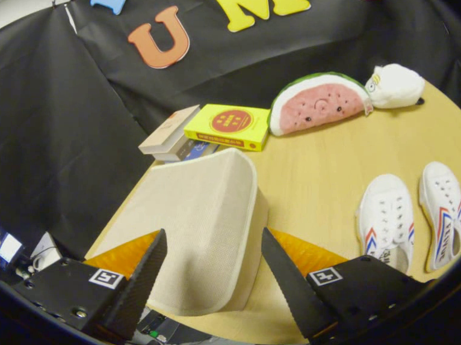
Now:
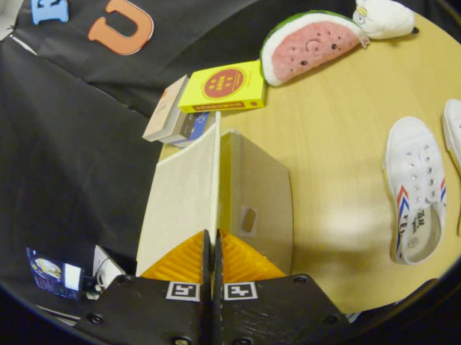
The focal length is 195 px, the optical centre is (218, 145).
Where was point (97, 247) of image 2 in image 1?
[47, 233]
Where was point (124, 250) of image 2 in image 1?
[71, 246]
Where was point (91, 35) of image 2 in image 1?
[131, 37]
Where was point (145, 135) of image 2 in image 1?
[142, 146]
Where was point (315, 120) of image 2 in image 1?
[302, 169]
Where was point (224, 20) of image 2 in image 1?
[253, 64]
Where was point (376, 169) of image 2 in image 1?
[349, 216]
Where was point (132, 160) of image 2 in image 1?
[116, 166]
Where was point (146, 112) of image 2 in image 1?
[147, 127]
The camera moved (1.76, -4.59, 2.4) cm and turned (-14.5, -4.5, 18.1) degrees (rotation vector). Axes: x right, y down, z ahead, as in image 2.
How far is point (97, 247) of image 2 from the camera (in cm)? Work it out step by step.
In image 1: (47, 233)
Lens distortion: too large to triangulate
Depth by eye: about 79.8 cm
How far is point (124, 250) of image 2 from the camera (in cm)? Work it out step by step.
In image 1: (71, 246)
Lens distortion: too large to triangulate
Depth by eye: about 90.6 cm
